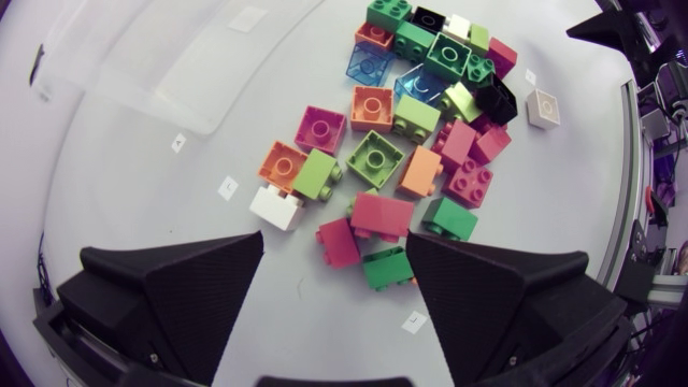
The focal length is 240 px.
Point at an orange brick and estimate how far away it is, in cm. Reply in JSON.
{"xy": [424, 167], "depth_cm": 15.9}
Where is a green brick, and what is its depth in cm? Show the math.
Position in the image: (373, 161)
Edge pixels: (358, 146), (391, 172)
Size in the image = sqrt((391 - 358)**2 + (172 - 146)**2) = 42 px
Real size ~ 3.3 cm
Distance = focal length * real size / size in the image = 240 * 3.3 / 42 = 18.9 cm
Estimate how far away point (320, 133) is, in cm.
19.0
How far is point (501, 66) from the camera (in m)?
0.18
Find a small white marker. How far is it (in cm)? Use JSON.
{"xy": [416, 318], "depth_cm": 16.9}
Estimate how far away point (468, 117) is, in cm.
16.1
